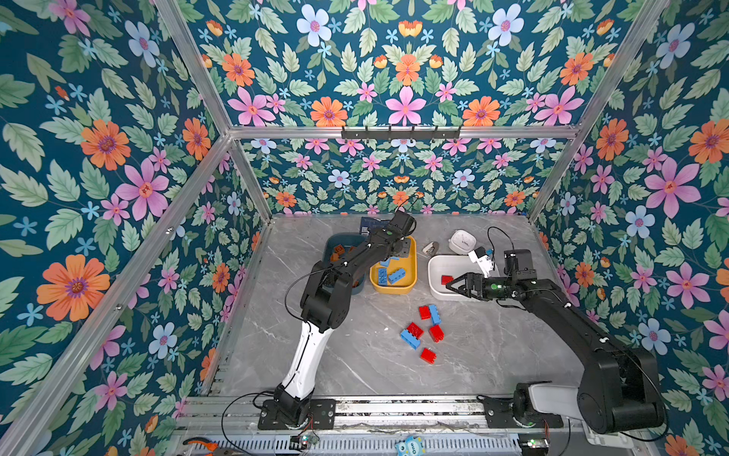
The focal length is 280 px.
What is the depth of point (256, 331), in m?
0.906
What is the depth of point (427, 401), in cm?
78.3
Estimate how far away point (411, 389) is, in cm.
79.6
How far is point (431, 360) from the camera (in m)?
0.835
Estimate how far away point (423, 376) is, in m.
0.819
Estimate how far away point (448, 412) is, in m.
0.765
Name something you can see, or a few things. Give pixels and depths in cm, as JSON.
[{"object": "red lego", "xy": [426, 355], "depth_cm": 85.3}, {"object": "red lego", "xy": [434, 331], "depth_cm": 88.1}, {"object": "small grey clip", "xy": [431, 249], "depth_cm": 108.7}]
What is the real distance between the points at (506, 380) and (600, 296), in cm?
41.5
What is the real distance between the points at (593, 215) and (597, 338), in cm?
60.3
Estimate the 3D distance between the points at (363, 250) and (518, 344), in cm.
59.9
